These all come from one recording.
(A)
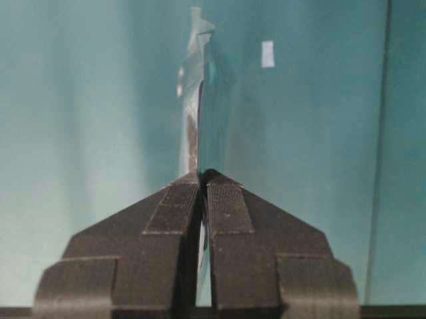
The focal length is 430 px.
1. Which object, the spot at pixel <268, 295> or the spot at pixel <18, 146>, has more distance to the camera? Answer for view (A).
The spot at pixel <18, 146>.
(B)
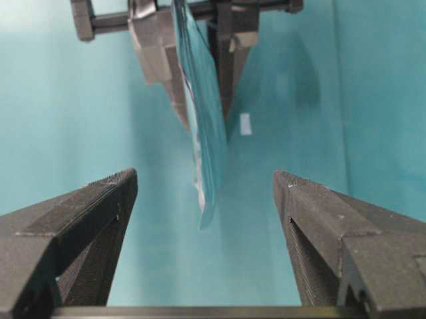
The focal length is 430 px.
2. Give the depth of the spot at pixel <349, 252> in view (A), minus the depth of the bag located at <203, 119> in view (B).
0.150 m.
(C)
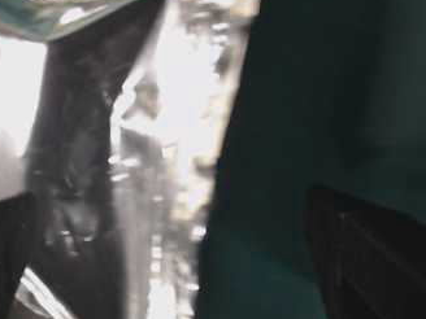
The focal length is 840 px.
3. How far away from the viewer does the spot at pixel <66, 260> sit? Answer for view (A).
About 0.079 m.
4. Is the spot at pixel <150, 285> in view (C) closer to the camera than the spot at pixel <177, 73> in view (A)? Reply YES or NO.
YES.
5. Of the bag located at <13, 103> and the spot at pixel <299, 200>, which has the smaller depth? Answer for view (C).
The spot at pixel <299, 200>.
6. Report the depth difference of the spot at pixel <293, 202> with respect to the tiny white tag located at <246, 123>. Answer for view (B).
About -0.238 m.
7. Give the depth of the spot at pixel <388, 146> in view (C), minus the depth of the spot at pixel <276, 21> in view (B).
-0.209 m.
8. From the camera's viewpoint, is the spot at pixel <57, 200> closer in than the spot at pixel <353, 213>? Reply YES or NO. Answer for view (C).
NO.
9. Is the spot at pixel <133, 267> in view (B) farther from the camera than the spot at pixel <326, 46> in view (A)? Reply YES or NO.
YES.
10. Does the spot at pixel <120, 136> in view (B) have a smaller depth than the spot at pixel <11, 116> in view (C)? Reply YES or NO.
NO.
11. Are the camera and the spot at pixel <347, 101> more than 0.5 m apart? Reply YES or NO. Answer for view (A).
NO.
